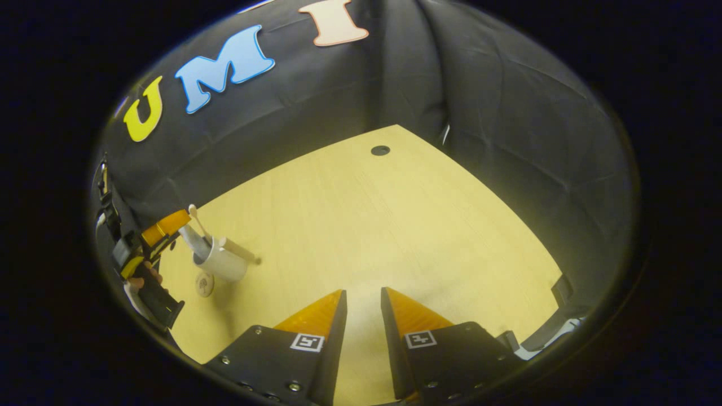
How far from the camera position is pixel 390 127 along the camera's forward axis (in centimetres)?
60.6

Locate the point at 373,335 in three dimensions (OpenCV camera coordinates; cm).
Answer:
(1.6, 21.3, 20.1)

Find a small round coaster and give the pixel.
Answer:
(204, 284)

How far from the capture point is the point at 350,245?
31.7 centimetres

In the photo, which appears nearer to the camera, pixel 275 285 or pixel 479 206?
pixel 275 285

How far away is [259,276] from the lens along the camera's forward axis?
299 mm

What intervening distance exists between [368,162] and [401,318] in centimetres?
44.5

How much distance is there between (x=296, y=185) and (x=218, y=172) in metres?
0.38

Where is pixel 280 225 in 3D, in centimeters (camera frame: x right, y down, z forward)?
(-18.6, 4.8, 38.1)

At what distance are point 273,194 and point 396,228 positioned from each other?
35.3 cm

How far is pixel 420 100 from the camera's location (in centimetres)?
52.3

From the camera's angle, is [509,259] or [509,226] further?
[509,226]

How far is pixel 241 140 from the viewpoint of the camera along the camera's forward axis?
0.47 m

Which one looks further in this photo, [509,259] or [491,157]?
[491,157]

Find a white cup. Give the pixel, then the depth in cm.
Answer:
(223, 265), 25.0 cm

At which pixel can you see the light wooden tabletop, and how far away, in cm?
[395,225], 32.7 cm

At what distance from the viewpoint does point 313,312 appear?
100mm

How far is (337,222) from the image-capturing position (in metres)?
0.36

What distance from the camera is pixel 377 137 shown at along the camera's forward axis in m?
0.57

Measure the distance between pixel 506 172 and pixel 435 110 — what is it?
1.235 feet
